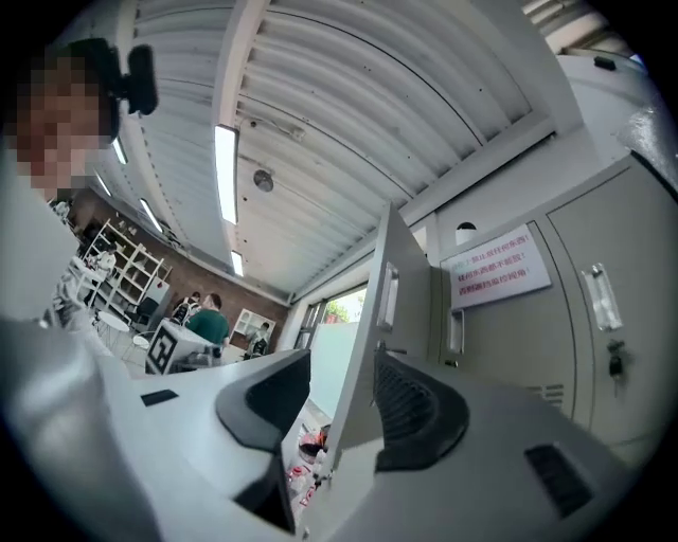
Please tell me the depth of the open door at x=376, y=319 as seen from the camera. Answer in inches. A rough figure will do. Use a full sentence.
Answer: The camera sees the open door at x=376, y=319 at a depth of 8 in.
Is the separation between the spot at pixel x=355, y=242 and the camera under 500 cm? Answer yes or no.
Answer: Yes
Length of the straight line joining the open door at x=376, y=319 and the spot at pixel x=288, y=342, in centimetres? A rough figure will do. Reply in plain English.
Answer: Straight-line distance, the open door at x=376, y=319 to the spot at pixel x=288, y=342: 406 cm.
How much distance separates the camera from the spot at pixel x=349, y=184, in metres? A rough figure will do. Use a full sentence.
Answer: The spot at pixel x=349, y=184 has a depth from the camera of 1.40 m.
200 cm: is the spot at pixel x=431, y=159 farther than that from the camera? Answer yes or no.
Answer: No
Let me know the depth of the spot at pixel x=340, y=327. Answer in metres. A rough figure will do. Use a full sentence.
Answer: In this image, the depth of the spot at pixel x=340, y=327 is roughly 2.34 m.
